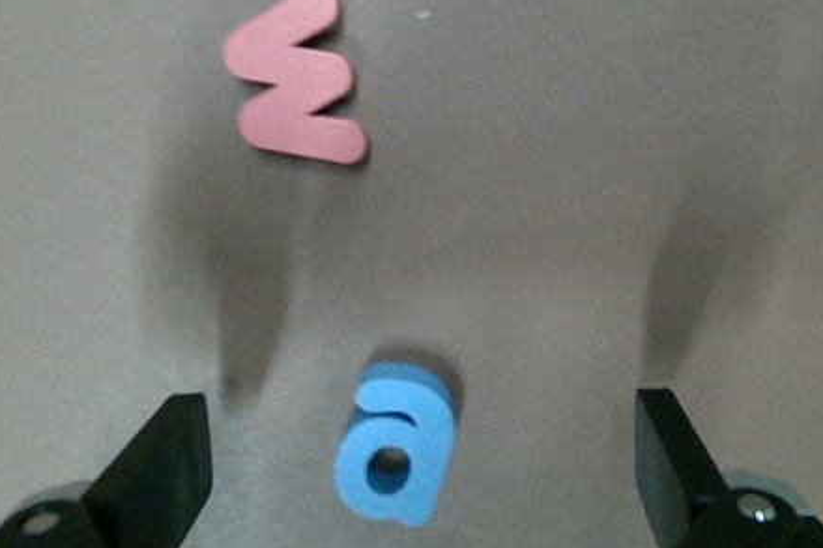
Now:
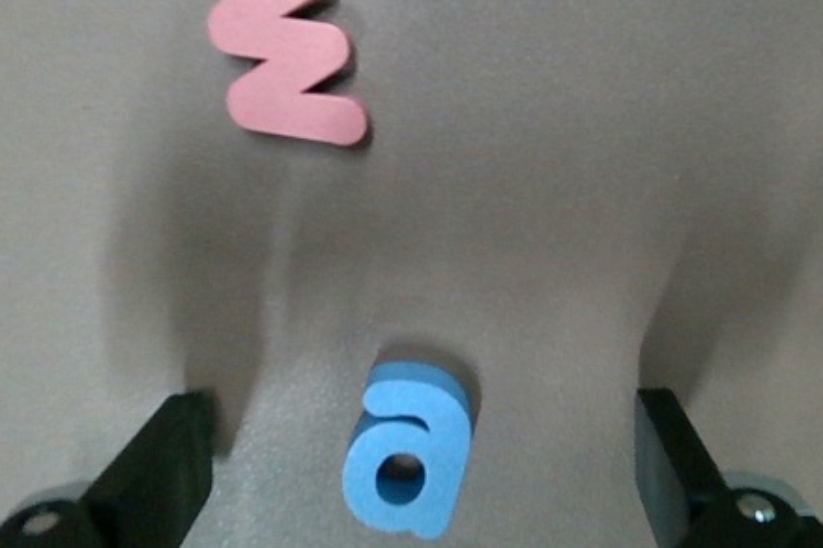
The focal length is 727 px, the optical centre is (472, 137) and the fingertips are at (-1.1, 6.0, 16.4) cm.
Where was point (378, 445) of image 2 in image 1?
[368, 439]
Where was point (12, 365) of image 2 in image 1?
[29, 360]
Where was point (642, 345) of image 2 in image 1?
[616, 347]
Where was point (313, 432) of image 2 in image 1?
[308, 427]
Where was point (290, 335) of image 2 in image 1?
[289, 336]
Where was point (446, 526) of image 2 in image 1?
[428, 515]
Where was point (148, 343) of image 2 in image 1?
[158, 342]
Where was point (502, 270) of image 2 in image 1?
[486, 279]
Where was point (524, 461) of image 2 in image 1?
[503, 455]
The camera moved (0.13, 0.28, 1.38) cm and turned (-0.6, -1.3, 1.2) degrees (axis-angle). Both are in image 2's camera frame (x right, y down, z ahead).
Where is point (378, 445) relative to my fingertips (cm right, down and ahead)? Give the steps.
Match in image 1: (368, 439)
Lens distortion: small
Corrected for the turn = (368, 439) rotated by (0.6, 1.3, -1.2) degrees = (391, 431)
Disparity in y = 431 - 445 = -14 px
Pixels from centre = 431 - 137 = 294 px
Depth = (focal length · move down - pixels from centre · move ahead) / disparity = (727 · 0.28 - 294 · 1.38) / (-14) = (203.56 - 405.72) / (-14) = -202.16 / (-14) = 14.4 cm
Right of the camera = (x - centre x) · depth / focal length = (378 - 472) · 14.4 / 727 = -1.9 cm
Down from the camera = (y - centre y) · depth / focal length = (445 - 137) · 14.4 / 727 = 6.1 cm
Offset = (right, down, depth) - fingertips = (-1.9, 6.1, 14.4) - (-1.1, 6.0, 16.4) = (-0.8, 0.1, -2.0) cm
Between the fingers? yes
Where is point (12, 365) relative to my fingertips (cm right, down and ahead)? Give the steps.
Match in image 1: (29, 360)
Lens distortion: small
Corrected for the turn = (29, 360) rotated by (0.6, 1.3, -1.2) degrees = (57, 358)
Disparity in x = 57 - 12 = 45 px
Pixels from centre = 57 - 472 = -415 px
Depth = (focal length · move right - pixels from centre · move ahead) / disparity = (727 · 0.13 - (-415) · 1.38) / 45 = (94.51 - (-572.7)) / 45 = 667.21 / 45 = 14.8 cm
Right of the camera = (x - centre x) · depth / focal length = (12 - 472) · 14.8 / 727 = -9.4 cm
Down from the camera = (y - centre y) · depth / focal length = (365 - 137) · 14.8 / 727 = 4.6 cm
Offset = (right, down, depth) - fingertips = (-9.4, 4.6, 14.8) - (-1.1, 6.0, 16.4) = (-8.3, -1.4, -1.6) cm
Between the fingers? no
